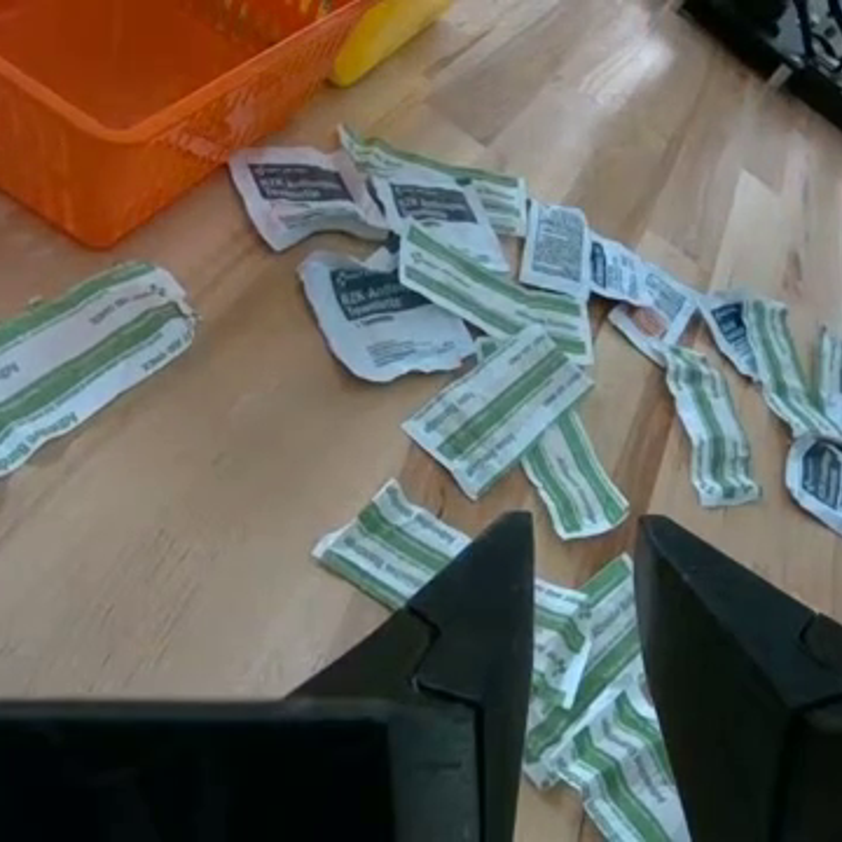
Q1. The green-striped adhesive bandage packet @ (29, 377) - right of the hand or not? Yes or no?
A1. No.

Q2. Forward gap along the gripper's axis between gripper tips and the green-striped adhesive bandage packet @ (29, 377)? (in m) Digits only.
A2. 0.098

